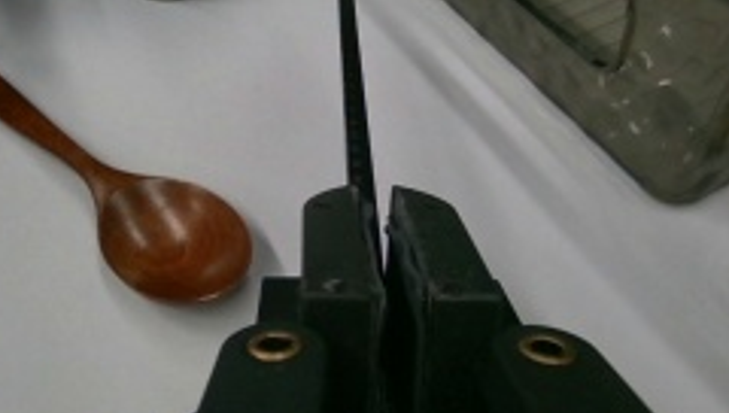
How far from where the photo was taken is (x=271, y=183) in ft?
0.77

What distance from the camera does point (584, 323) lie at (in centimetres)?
19.3

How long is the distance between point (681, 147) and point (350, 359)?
0.15 m

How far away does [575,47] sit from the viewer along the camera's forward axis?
8.60 inches

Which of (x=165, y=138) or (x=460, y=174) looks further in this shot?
(x=165, y=138)

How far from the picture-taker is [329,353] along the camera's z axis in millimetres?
75

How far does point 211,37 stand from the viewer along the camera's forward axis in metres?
0.29

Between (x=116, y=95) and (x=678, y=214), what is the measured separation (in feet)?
0.71

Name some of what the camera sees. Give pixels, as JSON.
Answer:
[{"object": "chopstick", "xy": [347, 86]}]

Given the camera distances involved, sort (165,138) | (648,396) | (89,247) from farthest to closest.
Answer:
(165,138) → (89,247) → (648,396)

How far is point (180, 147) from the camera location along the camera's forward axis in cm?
24.9

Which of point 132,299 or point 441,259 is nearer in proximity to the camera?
point 441,259

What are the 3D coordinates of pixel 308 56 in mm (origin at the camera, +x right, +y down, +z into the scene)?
(-24, -63, 275)

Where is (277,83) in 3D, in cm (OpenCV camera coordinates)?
(-3.5, -5.0, 26.6)

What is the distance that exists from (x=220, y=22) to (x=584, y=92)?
0.16 metres

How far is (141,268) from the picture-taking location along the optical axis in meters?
0.20

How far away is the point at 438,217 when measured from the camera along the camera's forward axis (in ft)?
0.30

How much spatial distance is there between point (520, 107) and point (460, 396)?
18.5 cm
